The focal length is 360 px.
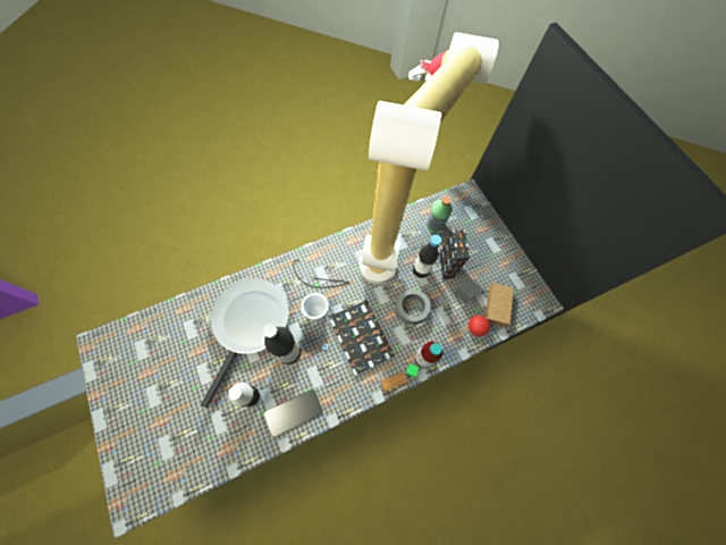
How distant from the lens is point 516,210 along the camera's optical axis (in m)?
1.245

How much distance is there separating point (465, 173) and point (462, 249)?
57.11 inches

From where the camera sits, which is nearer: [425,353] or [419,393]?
[425,353]

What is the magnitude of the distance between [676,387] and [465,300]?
5.157 ft

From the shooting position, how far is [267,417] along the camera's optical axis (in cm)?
104.6

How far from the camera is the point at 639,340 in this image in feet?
6.507

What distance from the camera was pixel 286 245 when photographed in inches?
83.24

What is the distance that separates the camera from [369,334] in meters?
1.140

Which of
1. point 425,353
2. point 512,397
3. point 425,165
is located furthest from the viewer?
point 512,397

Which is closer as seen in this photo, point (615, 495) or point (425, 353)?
point (425, 353)

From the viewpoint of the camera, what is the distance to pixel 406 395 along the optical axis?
5.984ft

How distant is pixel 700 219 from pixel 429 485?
4.918 ft

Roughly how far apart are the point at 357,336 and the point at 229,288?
44.0cm

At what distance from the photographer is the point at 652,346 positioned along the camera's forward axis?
1.972 m

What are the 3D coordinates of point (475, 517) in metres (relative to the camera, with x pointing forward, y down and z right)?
(1.637, 1.114, 0.514)

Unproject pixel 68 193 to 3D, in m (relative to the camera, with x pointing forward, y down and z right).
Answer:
(2.188, -0.480, -1.794)

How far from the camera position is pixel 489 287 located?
48.29 inches

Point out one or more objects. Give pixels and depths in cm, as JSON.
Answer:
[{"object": "bottle", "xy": [429, 354], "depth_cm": 100.5}, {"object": "box", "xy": [499, 304], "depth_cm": 117.3}, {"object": "pan", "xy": [244, 321], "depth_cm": 115.3}]
